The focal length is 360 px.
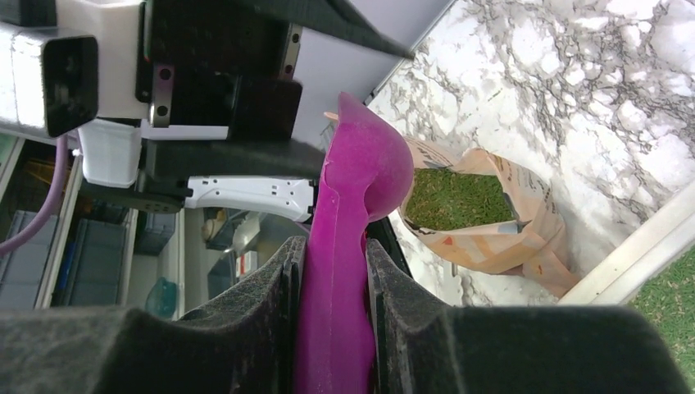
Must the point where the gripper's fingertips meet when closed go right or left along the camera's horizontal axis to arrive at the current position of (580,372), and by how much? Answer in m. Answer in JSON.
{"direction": "right", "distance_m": 0.025}

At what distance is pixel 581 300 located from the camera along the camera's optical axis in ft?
1.08

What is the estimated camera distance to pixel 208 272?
2688mm

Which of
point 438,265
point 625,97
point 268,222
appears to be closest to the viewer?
point 625,97

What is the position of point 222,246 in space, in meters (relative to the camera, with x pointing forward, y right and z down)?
(2.817, -1.008, 0.376)

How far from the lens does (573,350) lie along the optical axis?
0.103 ft

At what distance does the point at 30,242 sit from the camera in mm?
1755

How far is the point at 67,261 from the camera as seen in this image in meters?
1.80

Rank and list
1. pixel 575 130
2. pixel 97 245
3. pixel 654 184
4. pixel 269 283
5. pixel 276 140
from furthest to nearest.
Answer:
1. pixel 97 245
2. pixel 575 130
3. pixel 654 184
4. pixel 276 140
5. pixel 269 283

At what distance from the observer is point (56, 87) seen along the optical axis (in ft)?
0.47

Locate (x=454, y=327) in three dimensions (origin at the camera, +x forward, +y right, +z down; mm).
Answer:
(33, 10, 12)

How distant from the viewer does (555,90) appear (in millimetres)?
477

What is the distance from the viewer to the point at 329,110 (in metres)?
0.85

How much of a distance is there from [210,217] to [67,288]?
3.921 feet

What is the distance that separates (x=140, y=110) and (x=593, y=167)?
46.7cm

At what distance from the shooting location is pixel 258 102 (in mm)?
223

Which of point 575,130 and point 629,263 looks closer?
point 629,263

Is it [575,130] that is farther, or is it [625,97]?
[575,130]

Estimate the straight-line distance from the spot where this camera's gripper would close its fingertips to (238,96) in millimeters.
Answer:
121

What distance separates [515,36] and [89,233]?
7.350ft

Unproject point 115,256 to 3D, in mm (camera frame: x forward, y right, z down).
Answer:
(1944, -1289, 316)

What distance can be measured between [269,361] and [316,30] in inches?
6.16

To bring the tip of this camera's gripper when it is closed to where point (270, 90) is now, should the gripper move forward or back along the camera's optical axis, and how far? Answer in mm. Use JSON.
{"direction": "forward", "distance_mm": 75}

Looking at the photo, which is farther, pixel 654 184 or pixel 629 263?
pixel 654 184

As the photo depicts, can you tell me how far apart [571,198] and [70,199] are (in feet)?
8.00

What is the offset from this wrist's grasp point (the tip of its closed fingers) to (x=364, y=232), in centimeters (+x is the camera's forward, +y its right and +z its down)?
(-0.8, 1.1, -0.6)

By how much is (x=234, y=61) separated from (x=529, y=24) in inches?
19.72
